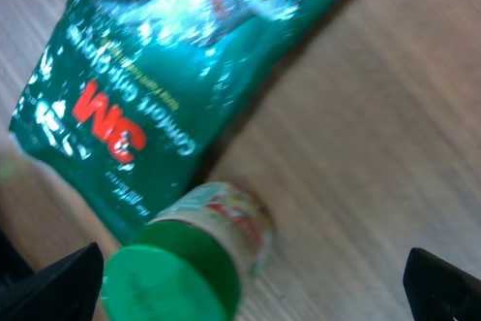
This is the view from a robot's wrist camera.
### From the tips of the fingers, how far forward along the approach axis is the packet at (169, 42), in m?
0.115 m

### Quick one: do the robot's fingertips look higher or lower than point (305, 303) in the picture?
higher

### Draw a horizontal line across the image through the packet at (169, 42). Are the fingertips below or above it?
below

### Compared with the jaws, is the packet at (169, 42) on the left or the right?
left

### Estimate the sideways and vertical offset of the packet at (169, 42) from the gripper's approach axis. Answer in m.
left 0.048 m; up 0.051 m

